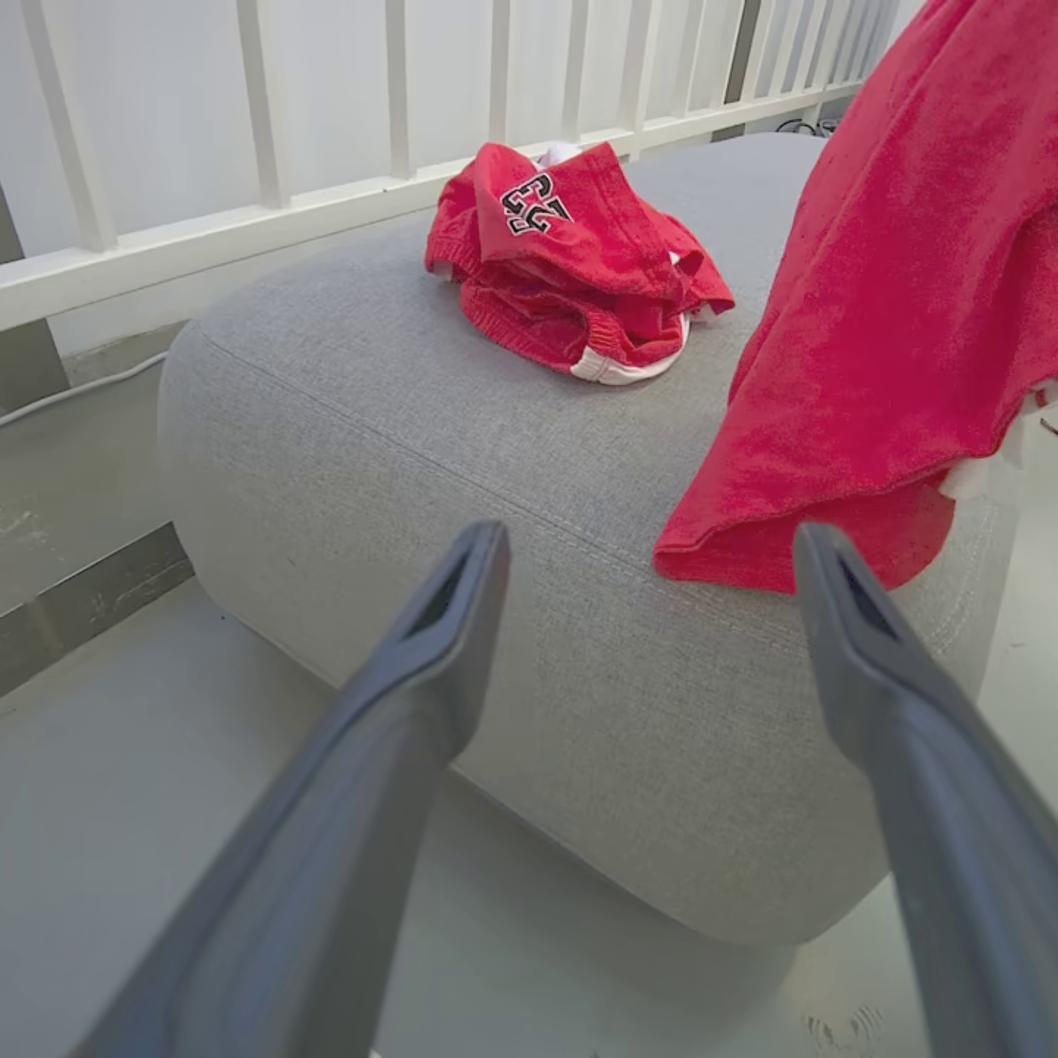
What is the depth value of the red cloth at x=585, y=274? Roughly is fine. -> 37 cm
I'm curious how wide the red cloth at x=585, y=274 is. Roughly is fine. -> 16 cm
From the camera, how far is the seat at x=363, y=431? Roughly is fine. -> 40 cm
